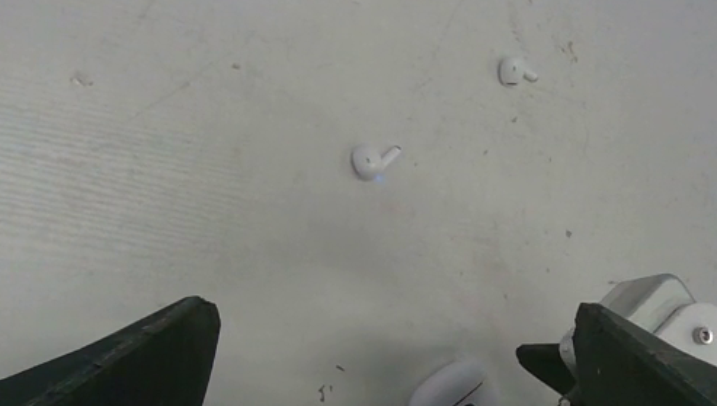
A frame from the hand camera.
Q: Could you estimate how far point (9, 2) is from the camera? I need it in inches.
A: Depth: 11.5 inches.
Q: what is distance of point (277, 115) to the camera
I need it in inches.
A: 13.3 inches or so.
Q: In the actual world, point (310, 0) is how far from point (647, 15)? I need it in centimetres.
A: Looks like 28.2 centimetres.
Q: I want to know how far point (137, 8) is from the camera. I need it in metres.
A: It's about 0.315 metres away.
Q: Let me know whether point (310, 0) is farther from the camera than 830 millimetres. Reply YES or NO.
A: NO
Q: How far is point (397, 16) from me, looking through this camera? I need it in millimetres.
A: 378 millimetres, roughly.
